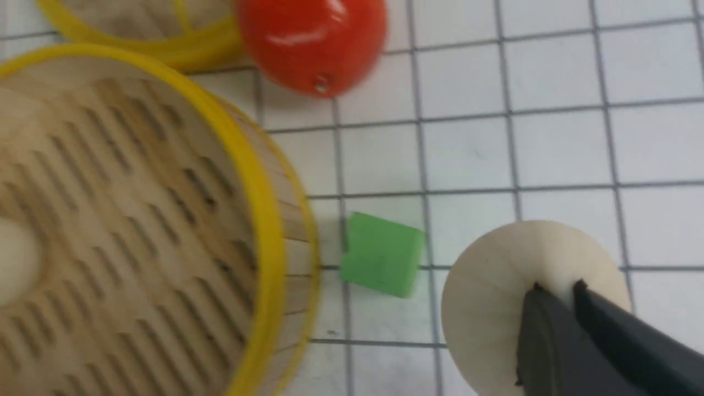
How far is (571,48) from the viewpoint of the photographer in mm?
263

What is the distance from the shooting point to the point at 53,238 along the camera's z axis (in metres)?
0.294

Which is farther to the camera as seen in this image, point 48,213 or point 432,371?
point 48,213

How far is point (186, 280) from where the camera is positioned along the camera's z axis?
271 mm

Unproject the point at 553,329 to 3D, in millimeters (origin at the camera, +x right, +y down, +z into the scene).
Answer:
(35, 22, 91)

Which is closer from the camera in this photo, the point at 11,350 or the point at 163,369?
the point at 163,369

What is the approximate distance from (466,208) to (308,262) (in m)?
0.089

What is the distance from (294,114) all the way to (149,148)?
0.276 feet

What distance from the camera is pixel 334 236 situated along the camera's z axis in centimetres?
28.4

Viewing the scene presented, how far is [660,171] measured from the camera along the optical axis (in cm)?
24.8

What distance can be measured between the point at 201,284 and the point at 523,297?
7.87 inches

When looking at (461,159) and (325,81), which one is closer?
(325,81)

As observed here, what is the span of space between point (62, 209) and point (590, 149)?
29.7 centimetres

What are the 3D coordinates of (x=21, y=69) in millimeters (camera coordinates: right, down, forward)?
(-181, -73, 265)

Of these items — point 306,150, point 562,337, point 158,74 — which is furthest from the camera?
point 306,150

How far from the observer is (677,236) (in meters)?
0.243

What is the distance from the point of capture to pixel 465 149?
27.1 centimetres

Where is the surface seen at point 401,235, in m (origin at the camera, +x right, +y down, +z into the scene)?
(0.019, 0.014, 0.242)

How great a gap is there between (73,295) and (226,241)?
100 mm

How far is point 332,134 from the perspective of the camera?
29.0cm

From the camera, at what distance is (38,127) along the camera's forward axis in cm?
29.8

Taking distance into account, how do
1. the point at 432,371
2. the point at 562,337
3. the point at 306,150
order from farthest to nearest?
1. the point at 306,150
2. the point at 432,371
3. the point at 562,337

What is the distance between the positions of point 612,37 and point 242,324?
9.54 inches
